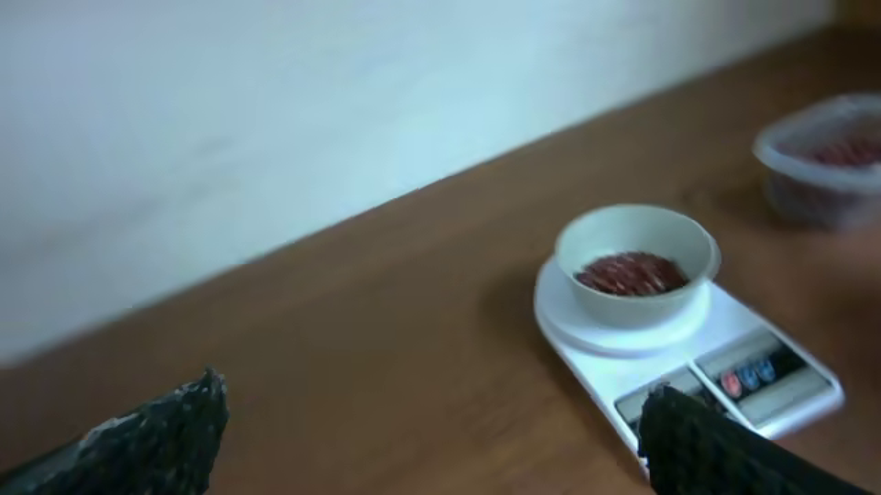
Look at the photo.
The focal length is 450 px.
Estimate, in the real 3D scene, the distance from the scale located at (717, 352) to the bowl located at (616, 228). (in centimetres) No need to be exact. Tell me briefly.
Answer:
Looks like 13 centimetres.
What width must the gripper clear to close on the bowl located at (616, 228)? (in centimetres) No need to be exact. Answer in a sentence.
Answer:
I'd estimate 12 centimetres.
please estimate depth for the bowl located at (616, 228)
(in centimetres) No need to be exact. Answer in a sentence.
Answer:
I'd say 41 centimetres.
